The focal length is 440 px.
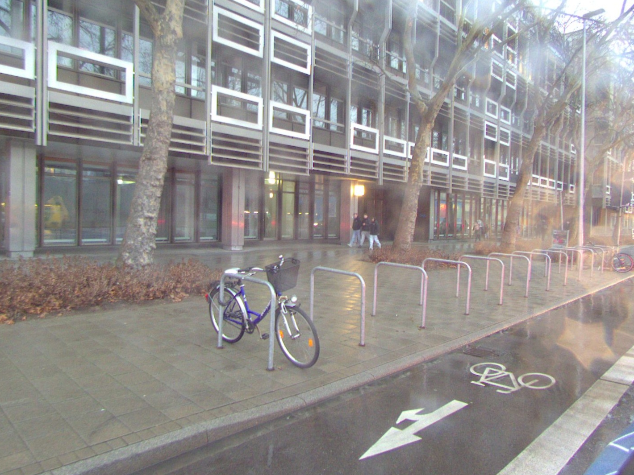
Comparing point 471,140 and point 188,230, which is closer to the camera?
point 188,230

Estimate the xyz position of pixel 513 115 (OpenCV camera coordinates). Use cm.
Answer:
(1439, -871, 3438)

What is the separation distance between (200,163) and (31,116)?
22.9 feet

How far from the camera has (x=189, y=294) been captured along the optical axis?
25.1 ft

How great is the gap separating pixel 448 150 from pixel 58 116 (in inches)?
835

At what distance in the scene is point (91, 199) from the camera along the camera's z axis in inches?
1013

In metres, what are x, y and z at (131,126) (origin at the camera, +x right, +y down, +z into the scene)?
(-5.19, -2.99, 11.87)

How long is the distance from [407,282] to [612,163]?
47.1 meters

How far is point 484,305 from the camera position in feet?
27.8

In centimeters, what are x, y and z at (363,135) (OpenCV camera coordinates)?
(225, -483, 2209)

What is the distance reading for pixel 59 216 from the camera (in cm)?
2981

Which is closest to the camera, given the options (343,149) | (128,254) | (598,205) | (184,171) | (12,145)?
(128,254)

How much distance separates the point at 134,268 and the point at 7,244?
5.83m

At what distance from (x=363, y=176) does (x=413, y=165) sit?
21.4 feet

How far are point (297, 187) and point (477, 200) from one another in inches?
634

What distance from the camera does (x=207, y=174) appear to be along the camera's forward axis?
2033cm

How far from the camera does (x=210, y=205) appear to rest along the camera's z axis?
2283 cm

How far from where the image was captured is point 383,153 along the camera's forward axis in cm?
2135

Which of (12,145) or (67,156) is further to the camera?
(67,156)

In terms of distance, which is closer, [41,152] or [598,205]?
[41,152]

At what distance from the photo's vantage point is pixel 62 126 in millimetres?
11394

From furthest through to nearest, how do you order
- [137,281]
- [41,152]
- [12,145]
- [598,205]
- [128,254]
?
[598,205] > [41,152] > [12,145] > [128,254] > [137,281]

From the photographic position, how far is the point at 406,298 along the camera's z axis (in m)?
8.64
